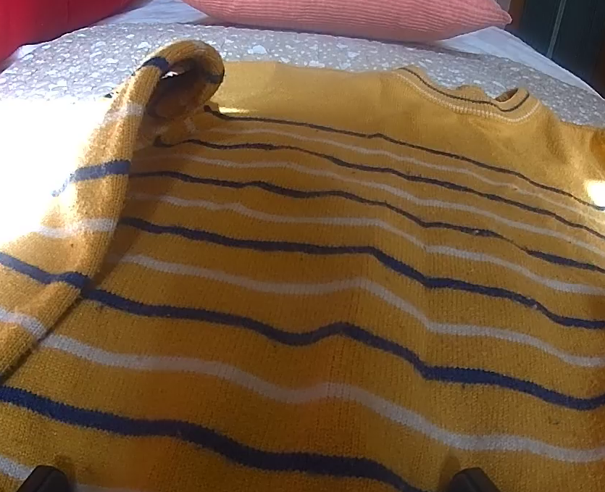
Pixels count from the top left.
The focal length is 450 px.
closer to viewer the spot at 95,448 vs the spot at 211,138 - The spot at 95,448.
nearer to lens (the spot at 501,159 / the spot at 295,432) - The spot at 295,432.
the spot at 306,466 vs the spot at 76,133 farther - The spot at 76,133.
